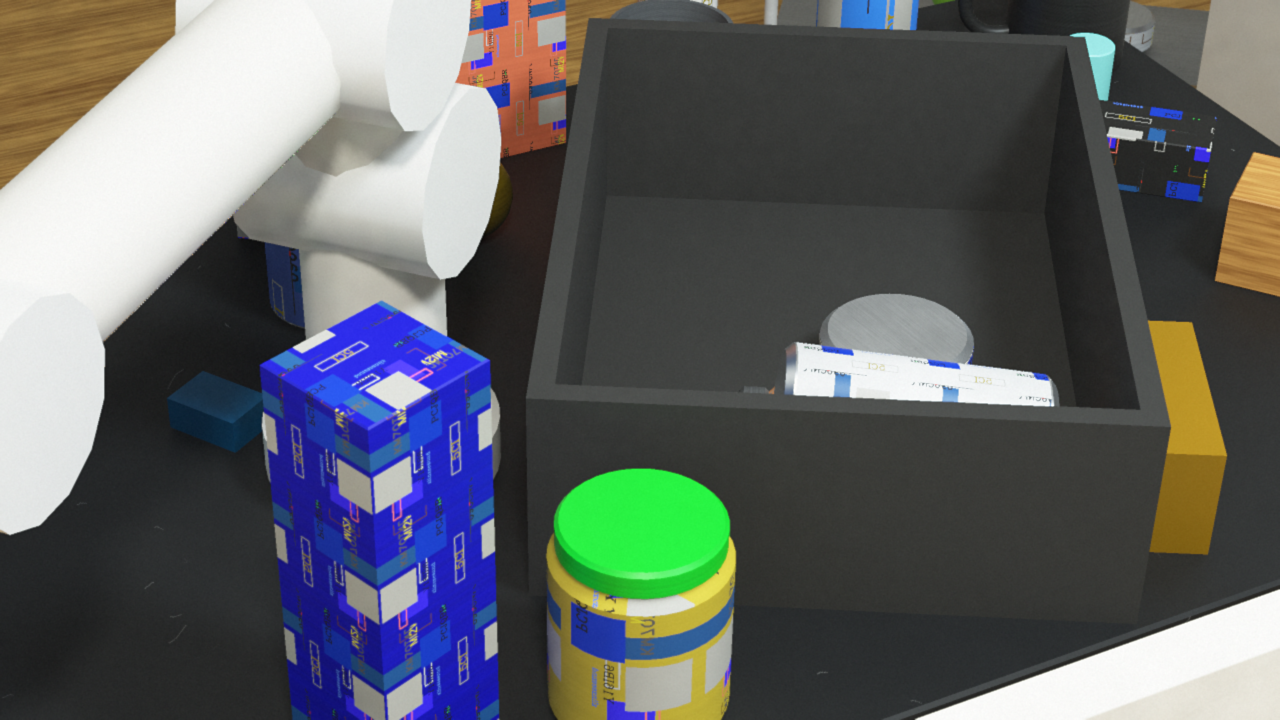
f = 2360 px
Checking the point at (188, 265) against the jar seen at (640, 600), the farther from the camera turns out to be the point at (188, 265).
Of the block seen at (217, 411) and the point at (349, 19), the more remote from the camera is the block seen at (217, 411).
Judging by eye, the point at (298, 226) is 45 in from the camera.
The block seen at (217, 411) and the point at (333, 79) are 11 in apart.
